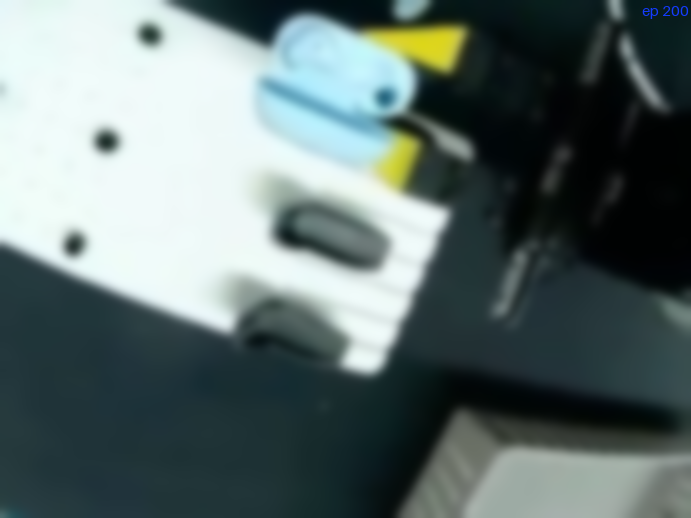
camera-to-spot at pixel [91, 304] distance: 0.286 m.
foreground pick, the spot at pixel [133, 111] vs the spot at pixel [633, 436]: The spot at pixel [133, 111].
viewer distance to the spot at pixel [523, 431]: 0.343 m.
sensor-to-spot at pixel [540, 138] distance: 0.188 m.
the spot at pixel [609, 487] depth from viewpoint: 0.456 m.
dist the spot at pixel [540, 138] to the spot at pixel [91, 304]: 0.262 m.
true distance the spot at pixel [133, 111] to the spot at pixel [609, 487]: 0.543 m.
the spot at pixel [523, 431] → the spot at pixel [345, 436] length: 0.126 m.
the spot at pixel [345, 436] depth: 0.351 m.
